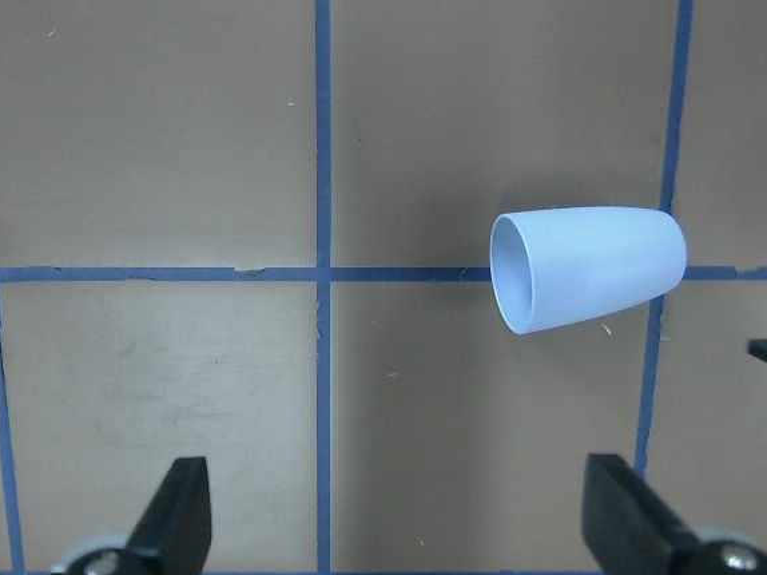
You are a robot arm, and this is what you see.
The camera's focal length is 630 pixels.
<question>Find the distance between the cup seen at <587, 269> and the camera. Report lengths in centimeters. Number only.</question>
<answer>37.7</answer>
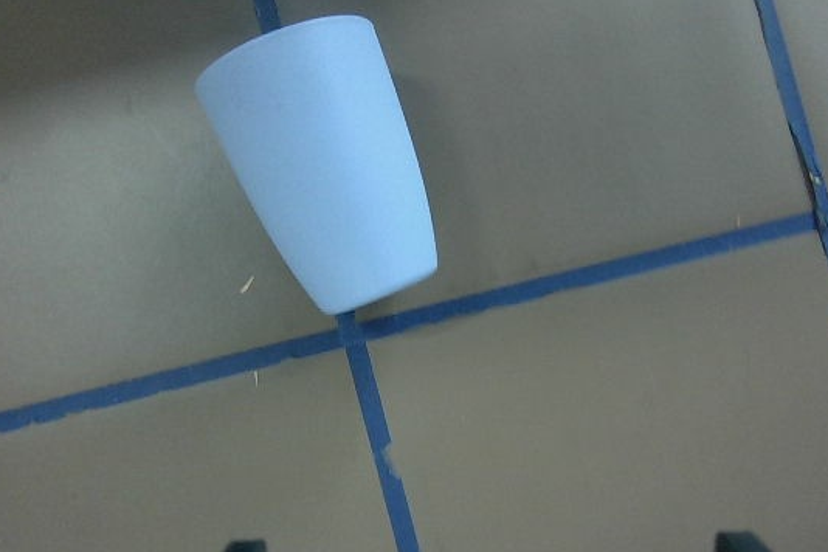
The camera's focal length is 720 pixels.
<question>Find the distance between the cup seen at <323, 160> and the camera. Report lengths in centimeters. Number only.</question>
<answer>27.3</answer>
